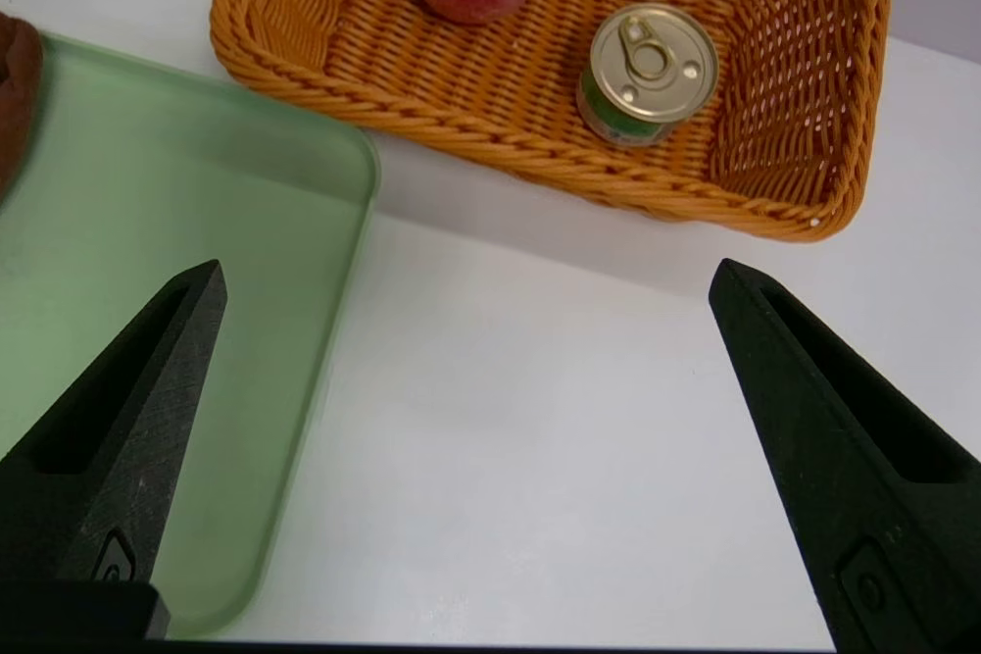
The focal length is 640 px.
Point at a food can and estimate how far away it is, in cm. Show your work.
Location: (647, 79)
Edge pixels: (625, 146), (674, 7)
Size in pixels = √((674 − 625)² + (146 − 7)²) = 147 px
Real size ≈ 7.4 cm
Distance from the camera = focal length × real size / size in pixels = 640 × 7.4 / 147 = 32.2 cm
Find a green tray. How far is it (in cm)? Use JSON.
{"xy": [185, 173], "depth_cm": 33.8}
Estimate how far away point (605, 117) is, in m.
0.330
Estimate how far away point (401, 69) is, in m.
0.351
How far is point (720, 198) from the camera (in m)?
0.269
